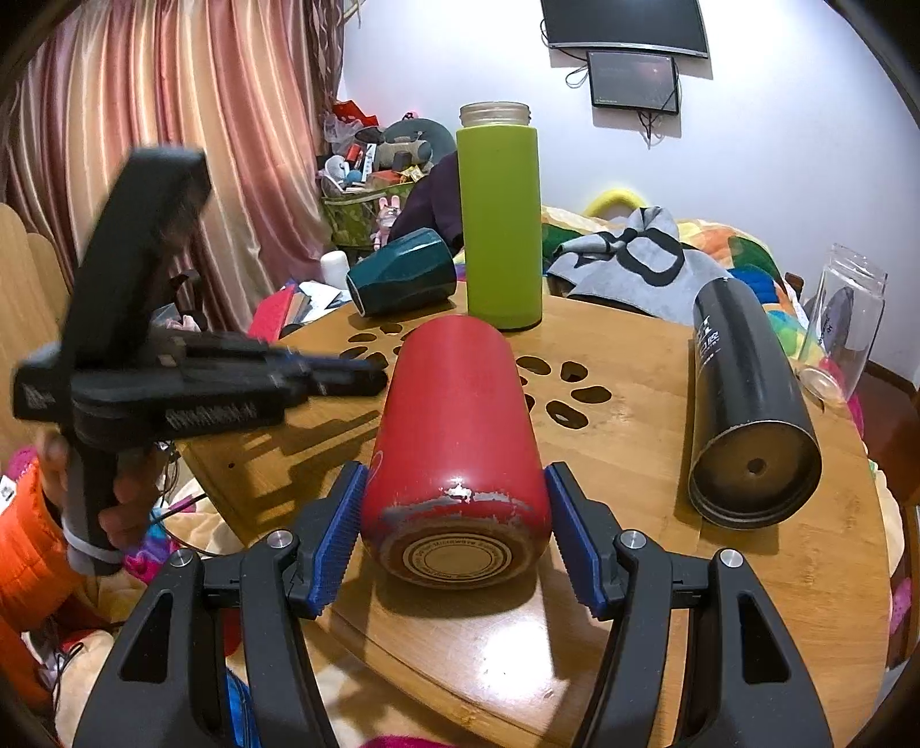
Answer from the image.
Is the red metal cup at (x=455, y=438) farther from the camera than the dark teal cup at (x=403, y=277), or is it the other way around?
The more distant is the dark teal cup.
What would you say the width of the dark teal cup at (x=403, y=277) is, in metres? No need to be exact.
It measures about 0.10 m.
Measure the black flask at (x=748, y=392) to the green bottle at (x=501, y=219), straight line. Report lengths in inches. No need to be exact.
Roughly 8 in.
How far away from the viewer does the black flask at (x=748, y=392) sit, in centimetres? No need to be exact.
The black flask at (x=748, y=392) sits about 11 cm away.
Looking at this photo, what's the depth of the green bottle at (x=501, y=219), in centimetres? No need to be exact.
It's about 24 cm away.
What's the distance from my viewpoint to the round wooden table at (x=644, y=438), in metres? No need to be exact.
Maybe 0.17 m.
